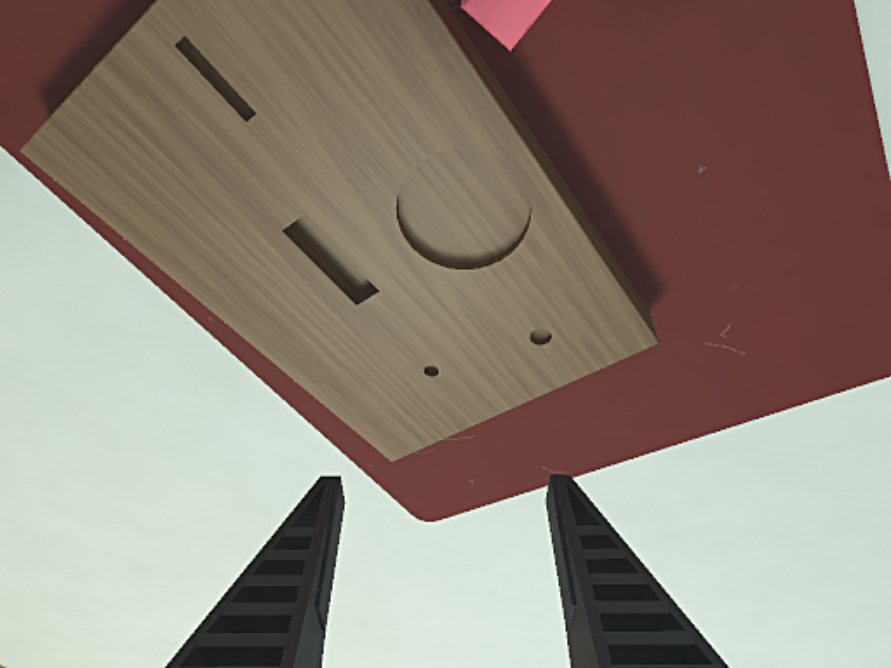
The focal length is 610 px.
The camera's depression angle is 50°.
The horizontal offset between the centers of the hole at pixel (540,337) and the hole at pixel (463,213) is 67 mm.
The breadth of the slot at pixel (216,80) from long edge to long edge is 5 mm.
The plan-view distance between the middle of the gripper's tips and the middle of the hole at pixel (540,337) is 57 mm.
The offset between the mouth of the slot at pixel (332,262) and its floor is 8 mm.
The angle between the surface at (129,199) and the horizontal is 0°.
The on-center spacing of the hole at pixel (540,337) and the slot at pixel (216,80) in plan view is 155 mm.
